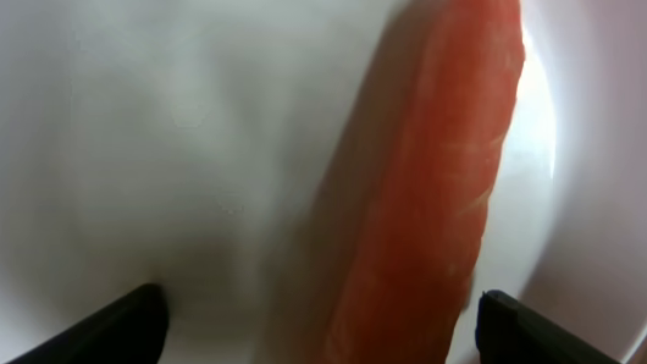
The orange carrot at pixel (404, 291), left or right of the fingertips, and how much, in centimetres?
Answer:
Right by 1.8 centimetres
